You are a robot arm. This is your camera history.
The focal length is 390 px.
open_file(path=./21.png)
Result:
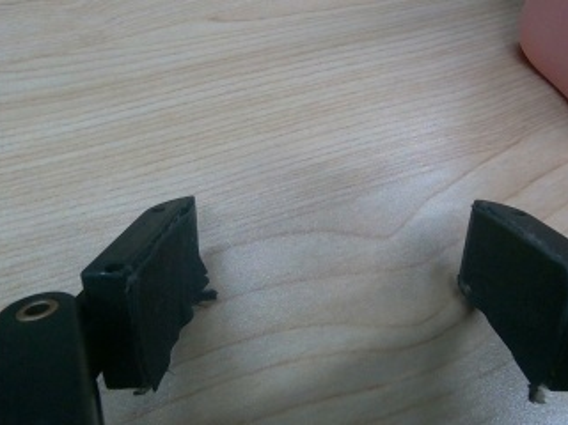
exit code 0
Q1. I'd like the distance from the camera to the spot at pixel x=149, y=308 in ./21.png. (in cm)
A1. 6.6cm.

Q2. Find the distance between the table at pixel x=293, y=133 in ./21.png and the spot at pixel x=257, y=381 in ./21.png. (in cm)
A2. 7.5cm.

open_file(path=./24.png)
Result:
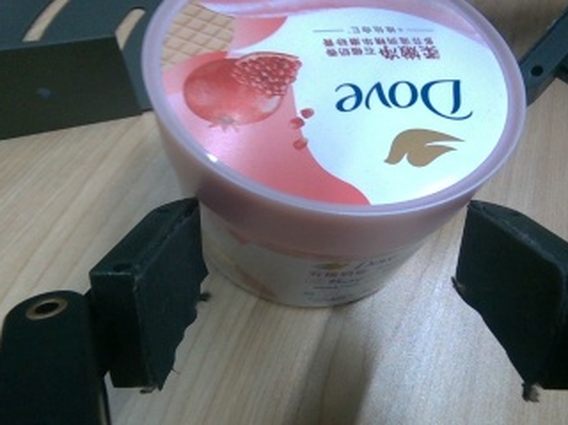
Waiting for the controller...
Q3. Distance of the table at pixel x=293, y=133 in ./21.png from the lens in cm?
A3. 12.6cm.

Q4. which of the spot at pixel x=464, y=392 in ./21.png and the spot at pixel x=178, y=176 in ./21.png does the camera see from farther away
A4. The spot at pixel x=178, y=176 in ./21.png.

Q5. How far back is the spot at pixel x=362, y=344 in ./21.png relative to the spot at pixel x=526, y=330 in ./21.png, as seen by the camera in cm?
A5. 2.5cm.

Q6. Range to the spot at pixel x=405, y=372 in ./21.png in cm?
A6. 9.1cm.

